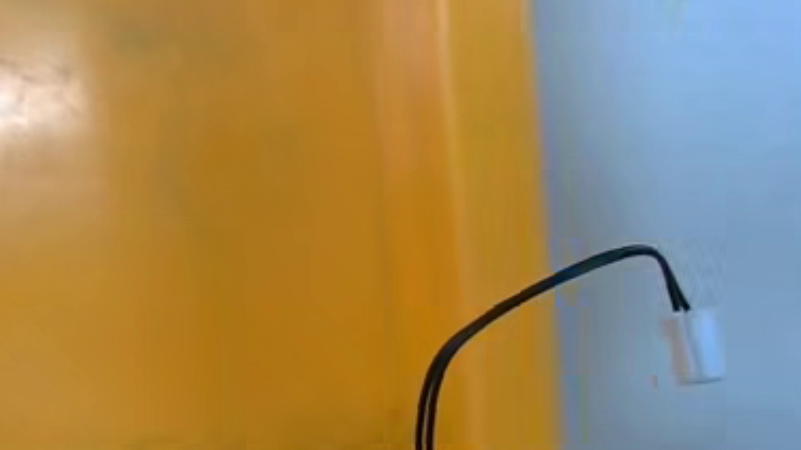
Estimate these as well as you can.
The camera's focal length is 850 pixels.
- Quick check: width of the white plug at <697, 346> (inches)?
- about 0.5 in
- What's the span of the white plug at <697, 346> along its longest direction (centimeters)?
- about 1.9 cm
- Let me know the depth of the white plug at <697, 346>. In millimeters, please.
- about 220 mm
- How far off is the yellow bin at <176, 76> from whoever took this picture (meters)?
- about 0.197 m
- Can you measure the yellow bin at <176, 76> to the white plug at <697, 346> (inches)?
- about 5.9 in
